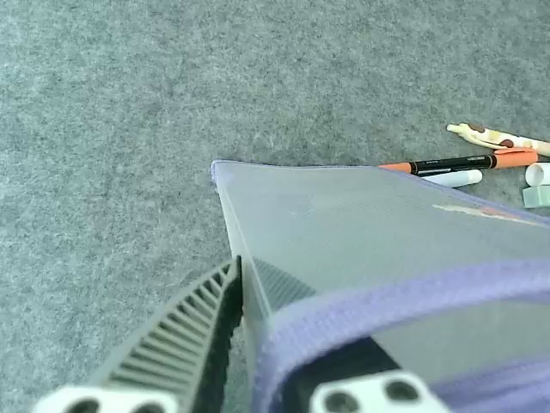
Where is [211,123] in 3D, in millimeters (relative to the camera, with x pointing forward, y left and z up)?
(258, 40, 54)

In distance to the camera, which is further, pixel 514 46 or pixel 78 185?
pixel 514 46

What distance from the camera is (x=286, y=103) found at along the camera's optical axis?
0.882 feet

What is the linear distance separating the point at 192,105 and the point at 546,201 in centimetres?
27.2

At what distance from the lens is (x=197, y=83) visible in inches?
10.26

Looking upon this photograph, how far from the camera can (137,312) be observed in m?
0.229

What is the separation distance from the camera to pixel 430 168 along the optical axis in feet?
0.886

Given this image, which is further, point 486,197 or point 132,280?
point 486,197

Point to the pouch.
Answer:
(361, 227)

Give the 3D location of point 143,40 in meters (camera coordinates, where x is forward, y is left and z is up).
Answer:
(0.260, 0.086, 0.110)

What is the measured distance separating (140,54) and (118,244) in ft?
0.412

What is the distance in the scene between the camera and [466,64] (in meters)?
0.297

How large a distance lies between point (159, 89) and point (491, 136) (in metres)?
0.237

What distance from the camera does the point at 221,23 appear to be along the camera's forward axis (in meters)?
0.271

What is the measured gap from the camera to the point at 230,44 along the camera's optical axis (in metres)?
0.269

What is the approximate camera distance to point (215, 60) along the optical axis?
0.265 metres

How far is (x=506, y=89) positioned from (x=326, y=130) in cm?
15.2
